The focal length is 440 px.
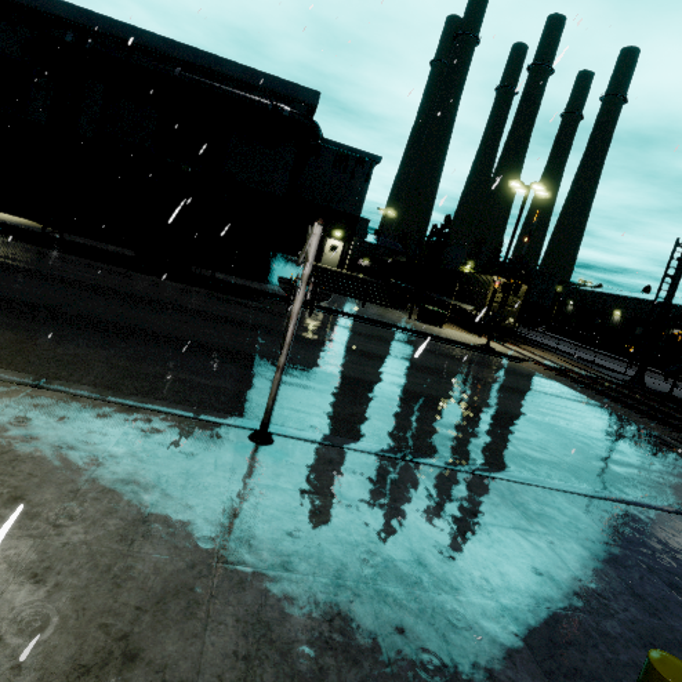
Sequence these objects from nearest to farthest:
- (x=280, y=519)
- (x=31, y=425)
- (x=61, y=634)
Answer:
(x=61, y=634) → (x=280, y=519) → (x=31, y=425)

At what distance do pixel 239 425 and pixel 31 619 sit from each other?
3337 millimetres

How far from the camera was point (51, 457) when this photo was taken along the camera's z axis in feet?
13.8

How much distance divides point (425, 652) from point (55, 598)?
252 centimetres

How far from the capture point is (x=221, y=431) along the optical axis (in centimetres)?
573

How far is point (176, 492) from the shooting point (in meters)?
4.26

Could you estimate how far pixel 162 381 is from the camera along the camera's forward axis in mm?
7453

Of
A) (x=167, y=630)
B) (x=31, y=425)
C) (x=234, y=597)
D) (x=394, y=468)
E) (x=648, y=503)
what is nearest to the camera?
(x=167, y=630)

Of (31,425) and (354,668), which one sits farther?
(31,425)

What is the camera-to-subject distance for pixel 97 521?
3.62 meters

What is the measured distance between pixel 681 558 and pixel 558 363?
21091 millimetres

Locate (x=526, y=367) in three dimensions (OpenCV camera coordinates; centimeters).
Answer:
(943, 133, 2265)

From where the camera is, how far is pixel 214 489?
14.7 feet

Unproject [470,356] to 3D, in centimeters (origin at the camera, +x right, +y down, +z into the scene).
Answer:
(603, 70, 2078)

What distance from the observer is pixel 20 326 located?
806 cm

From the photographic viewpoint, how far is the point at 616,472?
382 inches

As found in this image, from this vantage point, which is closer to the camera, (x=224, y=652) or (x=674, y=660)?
(x=674, y=660)

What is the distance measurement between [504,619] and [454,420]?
633 centimetres

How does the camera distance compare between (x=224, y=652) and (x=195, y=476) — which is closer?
(x=224, y=652)

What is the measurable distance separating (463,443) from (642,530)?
9.93 ft

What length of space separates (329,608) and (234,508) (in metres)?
1.31

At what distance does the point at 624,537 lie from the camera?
609 centimetres

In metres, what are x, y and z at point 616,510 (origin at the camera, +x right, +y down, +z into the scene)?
(4.20, 2.56, 6.94)
